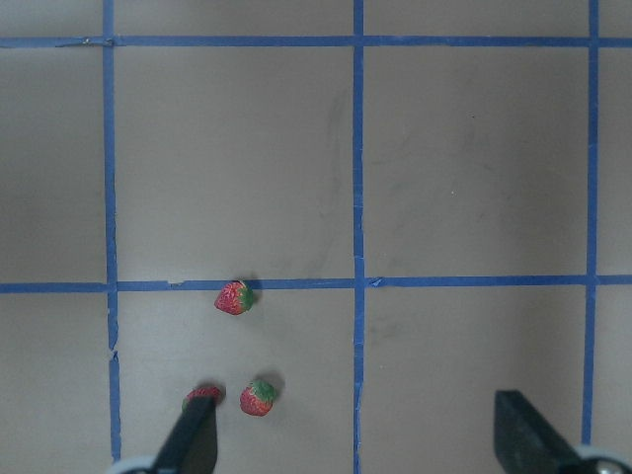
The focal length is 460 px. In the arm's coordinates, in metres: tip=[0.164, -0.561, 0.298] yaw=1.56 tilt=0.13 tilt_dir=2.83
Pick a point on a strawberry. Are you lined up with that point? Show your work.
Strawberry: pixel (235, 298)
Spot straight below the gripper: (321, 301)
Error right in the picture ≈ -0.082 m
Error up in the picture ≈ 0.008 m
Picture right, in the arm's axes = (cos(yaw), sin(yaw)) = (cos(1.56), sin(1.56)) = (0.011, 1.000)
Picture up, in the arm's axes = (-sin(yaw), cos(yaw)) = (-1.000, 0.011)
Move = error right * picture right + error up * picture up = -0.082 * (0.011, 1.000) + 0.008 * (-1.000, 0.011) = (-0.009, -0.082) m
New position = tip + move = (0.164, -0.561) + (-0.009, -0.082) = (0.155, -0.643) m
Length of the move = sqrt((-0.009)^2 + (-0.082)^2) = 0.082 m
Lined up (within 0.02 m)? 0.082 >= 0.02, so no
